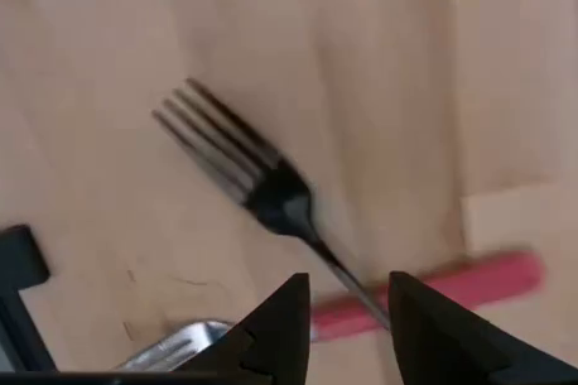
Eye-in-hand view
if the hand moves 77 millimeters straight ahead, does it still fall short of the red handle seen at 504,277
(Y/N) N.
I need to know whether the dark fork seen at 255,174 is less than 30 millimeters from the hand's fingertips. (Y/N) N.
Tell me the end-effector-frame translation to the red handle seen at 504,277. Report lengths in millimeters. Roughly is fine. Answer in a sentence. It's 65 millimeters right, 24 millimeters down and 48 millimeters forward in the gripper's frame.
